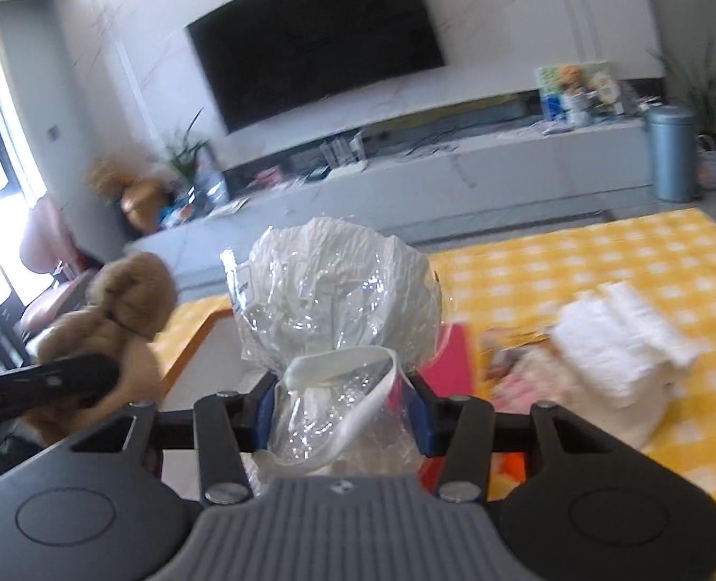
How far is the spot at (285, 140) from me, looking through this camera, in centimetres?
approximately 186 cm

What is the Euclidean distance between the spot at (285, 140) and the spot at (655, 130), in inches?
approximately 67 in

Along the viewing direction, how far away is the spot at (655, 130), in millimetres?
approximately 1121 mm

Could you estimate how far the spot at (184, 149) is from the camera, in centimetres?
approximately 189 cm

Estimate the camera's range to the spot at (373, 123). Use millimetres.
approximately 1734 mm

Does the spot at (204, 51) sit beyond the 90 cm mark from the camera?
yes

